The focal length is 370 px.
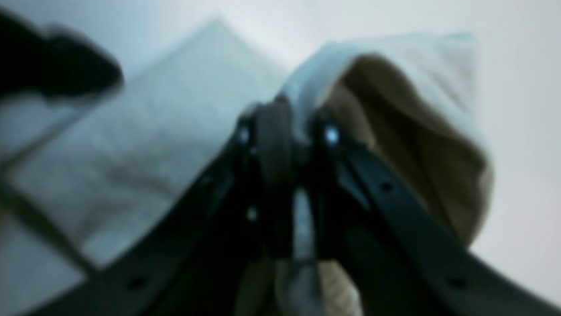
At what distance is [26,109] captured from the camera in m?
0.248

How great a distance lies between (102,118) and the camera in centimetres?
25.1

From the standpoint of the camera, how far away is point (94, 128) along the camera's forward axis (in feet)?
0.812

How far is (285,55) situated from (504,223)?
8.72 inches

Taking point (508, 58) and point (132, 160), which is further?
point (508, 58)

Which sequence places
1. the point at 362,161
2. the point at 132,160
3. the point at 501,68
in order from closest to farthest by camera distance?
the point at 362,161, the point at 132,160, the point at 501,68

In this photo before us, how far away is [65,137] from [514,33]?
0.401m

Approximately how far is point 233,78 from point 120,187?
0.109m

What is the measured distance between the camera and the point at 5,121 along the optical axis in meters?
0.245

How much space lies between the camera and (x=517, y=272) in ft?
0.897

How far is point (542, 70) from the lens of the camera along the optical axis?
13.47 inches

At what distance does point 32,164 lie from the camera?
23.8 centimetres

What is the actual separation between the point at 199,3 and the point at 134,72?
80mm

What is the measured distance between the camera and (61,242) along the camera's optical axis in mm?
230

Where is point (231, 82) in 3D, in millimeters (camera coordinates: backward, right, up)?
(-276, -36, 56)

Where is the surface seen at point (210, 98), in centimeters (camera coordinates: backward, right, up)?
(-26.8, -5.0, 4.3)

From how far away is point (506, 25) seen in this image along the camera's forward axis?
353mm

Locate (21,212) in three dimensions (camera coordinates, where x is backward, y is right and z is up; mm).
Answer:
(-232, -158, -33)

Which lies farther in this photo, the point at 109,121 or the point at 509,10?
the point at 509,10

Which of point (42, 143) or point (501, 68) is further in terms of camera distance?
point (501, 68)

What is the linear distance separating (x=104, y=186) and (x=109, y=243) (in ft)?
0.117

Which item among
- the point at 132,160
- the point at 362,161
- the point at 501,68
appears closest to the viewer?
the point at 362,161

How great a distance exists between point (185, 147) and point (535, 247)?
282mm
